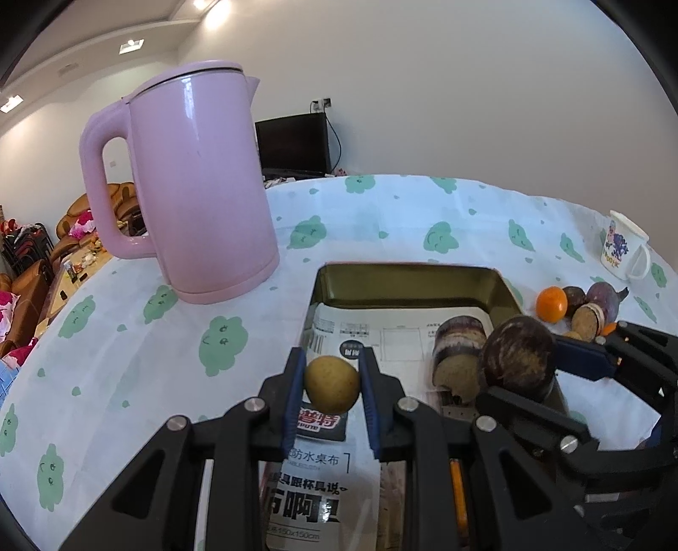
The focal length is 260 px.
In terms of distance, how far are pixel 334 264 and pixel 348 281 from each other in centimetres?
2.0

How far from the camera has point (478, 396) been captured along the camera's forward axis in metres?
0.091

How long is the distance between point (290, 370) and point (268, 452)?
38 millimetres

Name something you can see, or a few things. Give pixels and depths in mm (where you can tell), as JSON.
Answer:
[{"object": "tall pink kettle", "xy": [190, 182], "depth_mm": 183}, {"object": "purple fruit", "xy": [519, 358], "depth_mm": 85}, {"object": "small round yellow-brown fruit", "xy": [331, 388], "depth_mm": 100}, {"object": "tray", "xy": [407, 288], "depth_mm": 208}, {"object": "white mug", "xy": [623, 250]}]

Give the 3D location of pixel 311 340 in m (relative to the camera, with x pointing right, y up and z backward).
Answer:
(-0.015, -0.036, -0.186)

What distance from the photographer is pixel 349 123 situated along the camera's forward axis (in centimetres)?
144.0

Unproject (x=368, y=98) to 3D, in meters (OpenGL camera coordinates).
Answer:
(0.224, 1.172, -1.255)

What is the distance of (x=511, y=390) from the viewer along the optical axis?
3.29 inches

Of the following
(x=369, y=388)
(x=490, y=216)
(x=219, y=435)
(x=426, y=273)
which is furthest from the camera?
(x=490, y=216)

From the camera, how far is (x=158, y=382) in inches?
6.40

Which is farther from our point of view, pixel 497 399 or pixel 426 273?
pixel 426 273

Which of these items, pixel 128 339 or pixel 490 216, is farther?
pixel 490 216

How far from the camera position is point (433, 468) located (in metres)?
0.051

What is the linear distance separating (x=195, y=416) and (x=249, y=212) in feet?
0.603

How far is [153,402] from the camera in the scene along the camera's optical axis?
0.484 ft

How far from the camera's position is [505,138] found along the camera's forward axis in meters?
0.906

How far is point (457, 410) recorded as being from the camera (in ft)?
0.456

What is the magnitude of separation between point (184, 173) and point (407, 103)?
1.457 m
